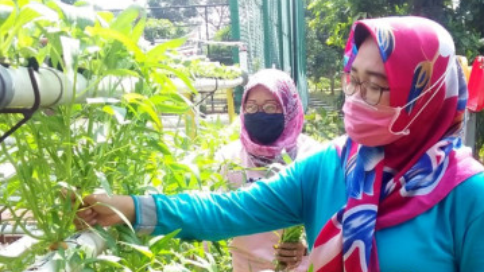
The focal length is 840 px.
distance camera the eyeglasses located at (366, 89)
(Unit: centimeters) 167.0 cm
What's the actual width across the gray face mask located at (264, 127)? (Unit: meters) 0.118 m
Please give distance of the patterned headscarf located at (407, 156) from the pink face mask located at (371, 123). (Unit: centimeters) 10.5 cm
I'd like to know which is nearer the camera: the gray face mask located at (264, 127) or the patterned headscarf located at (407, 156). the patterned headscarf
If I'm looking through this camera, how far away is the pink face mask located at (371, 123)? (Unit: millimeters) 1654 mm
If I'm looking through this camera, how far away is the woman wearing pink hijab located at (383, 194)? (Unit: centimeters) 166.2 cm
